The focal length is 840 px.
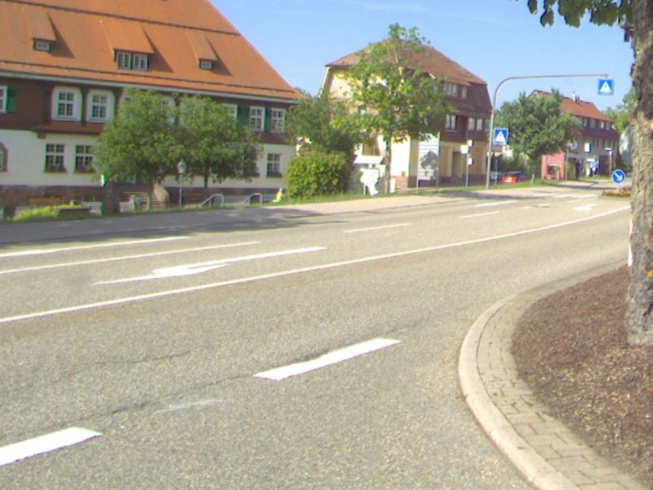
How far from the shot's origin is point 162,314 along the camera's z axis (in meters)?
9.11

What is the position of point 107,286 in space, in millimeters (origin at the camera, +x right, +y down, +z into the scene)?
(-2550, 440, 11025)

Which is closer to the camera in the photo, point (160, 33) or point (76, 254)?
point (76, 254)

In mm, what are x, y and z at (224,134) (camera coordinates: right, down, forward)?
(-6630, -7242, 59163)

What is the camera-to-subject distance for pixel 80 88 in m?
63.3

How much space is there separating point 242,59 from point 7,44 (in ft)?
57.8

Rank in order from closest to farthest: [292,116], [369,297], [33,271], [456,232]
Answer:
[369,297] → [33,271] → [456,232] → [292,116]

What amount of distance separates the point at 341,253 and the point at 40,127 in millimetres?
51310

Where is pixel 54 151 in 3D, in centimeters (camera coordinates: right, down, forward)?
(-1828, -639, 6298)

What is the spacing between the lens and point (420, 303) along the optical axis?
379 inches

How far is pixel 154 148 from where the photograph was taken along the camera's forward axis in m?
55.7

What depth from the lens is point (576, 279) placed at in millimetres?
11136

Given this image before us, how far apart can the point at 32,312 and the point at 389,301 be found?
3605 mm

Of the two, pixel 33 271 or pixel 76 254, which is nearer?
pixel 33 271

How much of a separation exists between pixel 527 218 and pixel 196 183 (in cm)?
4747

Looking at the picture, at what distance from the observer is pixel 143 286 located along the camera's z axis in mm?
10924

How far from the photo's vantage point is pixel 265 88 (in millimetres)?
70438

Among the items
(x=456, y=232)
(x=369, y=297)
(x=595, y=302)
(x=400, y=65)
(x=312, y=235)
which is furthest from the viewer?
(x=400, y=65)

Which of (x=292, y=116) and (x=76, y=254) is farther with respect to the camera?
(x=292, y=116)

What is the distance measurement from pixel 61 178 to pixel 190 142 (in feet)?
36.5

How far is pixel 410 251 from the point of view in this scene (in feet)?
49.2

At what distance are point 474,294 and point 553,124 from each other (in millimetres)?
44965

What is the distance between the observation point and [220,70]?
69538mm
